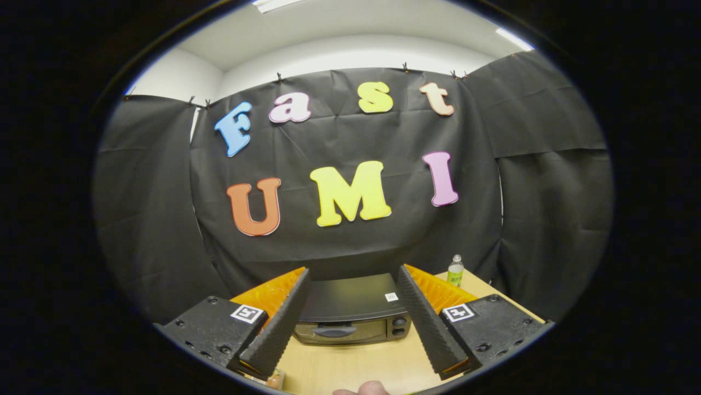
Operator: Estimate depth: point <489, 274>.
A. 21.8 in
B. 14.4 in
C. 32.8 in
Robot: C
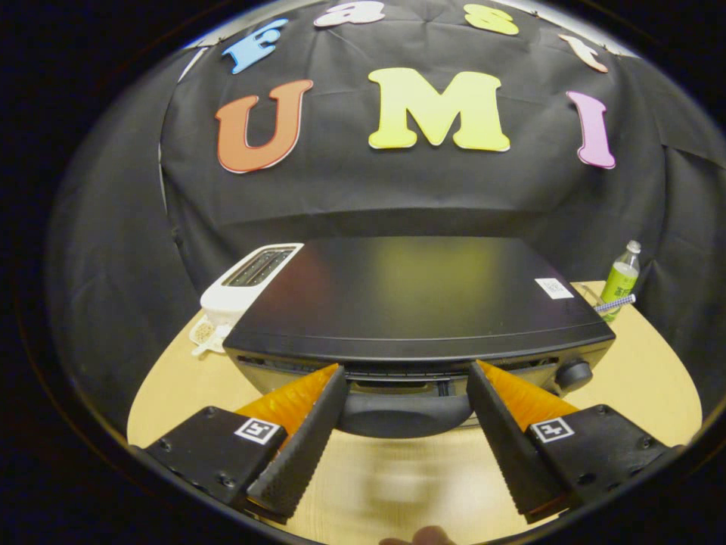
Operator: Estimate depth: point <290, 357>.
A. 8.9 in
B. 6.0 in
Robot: B
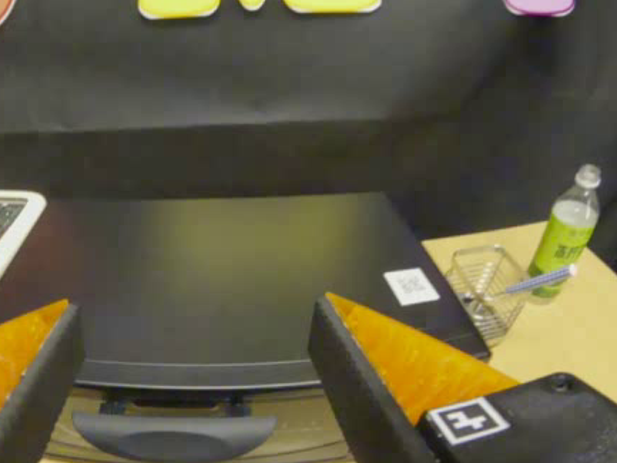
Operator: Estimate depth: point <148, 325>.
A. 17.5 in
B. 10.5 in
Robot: B
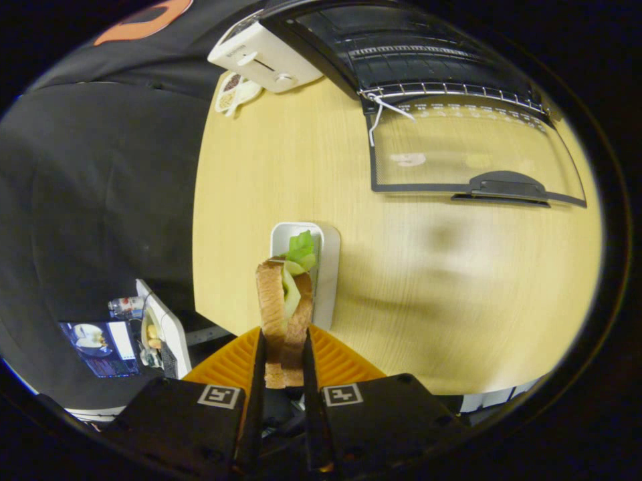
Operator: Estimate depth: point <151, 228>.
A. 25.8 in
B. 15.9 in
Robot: A
